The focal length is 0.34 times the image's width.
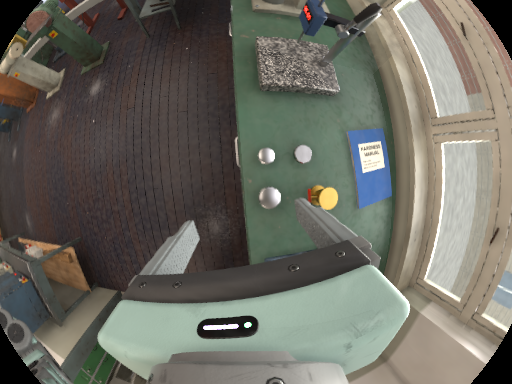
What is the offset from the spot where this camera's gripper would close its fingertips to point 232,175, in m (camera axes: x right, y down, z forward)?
(-0.175, -0.162, 1.182)

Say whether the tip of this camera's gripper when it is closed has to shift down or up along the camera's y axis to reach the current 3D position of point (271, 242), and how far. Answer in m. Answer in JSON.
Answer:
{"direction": "down", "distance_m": 0.140}

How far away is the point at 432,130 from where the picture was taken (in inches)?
18.30

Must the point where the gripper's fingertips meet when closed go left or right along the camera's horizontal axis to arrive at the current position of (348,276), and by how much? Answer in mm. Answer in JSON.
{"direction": "right", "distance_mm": 44}

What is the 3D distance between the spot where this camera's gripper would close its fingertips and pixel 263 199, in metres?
0.346

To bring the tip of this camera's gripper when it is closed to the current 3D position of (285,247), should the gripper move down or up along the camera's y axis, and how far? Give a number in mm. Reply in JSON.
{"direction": "down", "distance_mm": 163}

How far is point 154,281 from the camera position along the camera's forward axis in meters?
0.065

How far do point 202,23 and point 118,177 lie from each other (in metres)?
1.759

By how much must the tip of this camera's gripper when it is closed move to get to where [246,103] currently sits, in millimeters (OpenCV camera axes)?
(-19, -313, 322)

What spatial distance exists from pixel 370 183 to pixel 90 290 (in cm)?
269.9

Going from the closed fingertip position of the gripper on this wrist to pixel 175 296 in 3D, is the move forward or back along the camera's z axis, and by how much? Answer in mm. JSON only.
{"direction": "back", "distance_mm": 127}

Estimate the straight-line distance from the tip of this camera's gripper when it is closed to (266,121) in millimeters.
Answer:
424

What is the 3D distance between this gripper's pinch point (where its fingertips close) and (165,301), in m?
0.133

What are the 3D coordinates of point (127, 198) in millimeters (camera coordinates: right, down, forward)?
(-1155, 58, 1263)

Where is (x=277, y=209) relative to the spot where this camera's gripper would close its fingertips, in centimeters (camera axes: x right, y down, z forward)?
(8.1, 2.6, 37.4)

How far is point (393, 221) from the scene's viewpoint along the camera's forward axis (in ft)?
2.112

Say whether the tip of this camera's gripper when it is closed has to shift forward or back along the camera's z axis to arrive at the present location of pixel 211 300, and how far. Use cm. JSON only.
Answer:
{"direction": "back", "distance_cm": 13.0}

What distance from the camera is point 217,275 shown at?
6.7 centimetres

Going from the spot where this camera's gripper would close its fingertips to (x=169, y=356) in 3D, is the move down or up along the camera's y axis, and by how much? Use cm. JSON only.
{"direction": "down", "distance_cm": 1.6}

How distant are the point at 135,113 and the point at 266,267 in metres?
1.721
